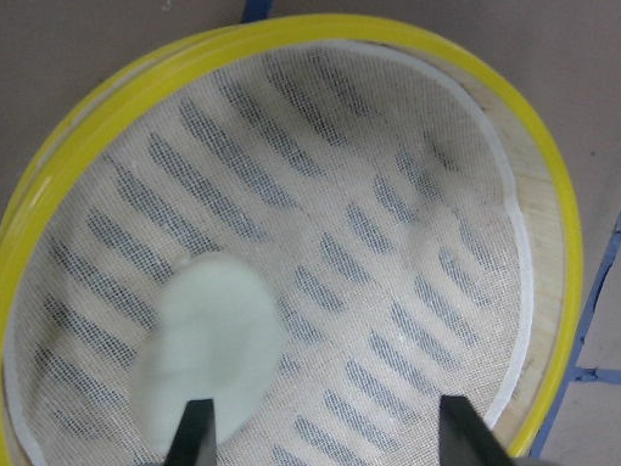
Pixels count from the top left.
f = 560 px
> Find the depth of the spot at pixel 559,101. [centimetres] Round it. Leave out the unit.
29
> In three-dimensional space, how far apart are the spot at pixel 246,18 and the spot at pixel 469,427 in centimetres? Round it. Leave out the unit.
16
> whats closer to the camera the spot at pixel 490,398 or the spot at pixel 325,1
spot at pixel 325,1
